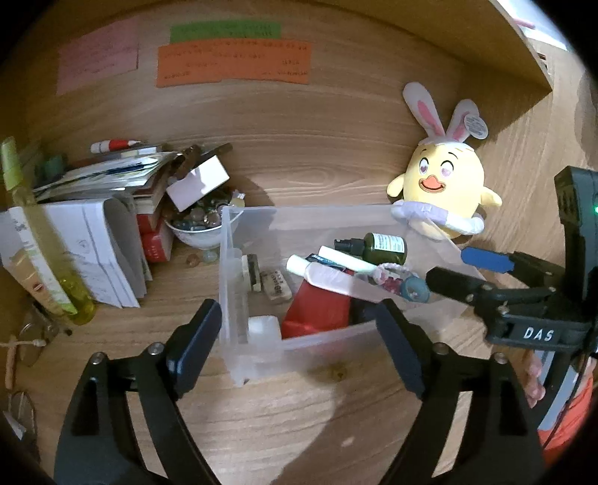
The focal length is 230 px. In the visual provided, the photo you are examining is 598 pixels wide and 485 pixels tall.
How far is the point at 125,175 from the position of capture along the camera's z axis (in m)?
0.162

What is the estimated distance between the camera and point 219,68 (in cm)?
22.1

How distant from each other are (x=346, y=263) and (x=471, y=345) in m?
0.199

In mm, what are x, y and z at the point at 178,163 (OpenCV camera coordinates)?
(-158, -103, 260)

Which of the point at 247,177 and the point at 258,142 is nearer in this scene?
the point at 258,142

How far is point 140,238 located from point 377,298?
26.1 cm

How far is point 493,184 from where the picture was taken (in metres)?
0.298

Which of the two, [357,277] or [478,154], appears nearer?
[357,277]

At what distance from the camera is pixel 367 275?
263 mm

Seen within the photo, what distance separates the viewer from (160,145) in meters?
0.231

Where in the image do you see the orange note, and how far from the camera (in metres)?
[234, 64], 0.224 metres

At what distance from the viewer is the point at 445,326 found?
0.223 metres

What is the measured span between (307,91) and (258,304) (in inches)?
11.41

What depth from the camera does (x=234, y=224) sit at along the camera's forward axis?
9.54 inches

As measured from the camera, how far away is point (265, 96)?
26.5 cm

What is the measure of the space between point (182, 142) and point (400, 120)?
35.8cm

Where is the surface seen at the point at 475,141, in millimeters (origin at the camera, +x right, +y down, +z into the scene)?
(340, -193, 312)

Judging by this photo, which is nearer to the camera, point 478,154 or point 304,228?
point 304,228

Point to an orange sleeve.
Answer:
(572, 422)
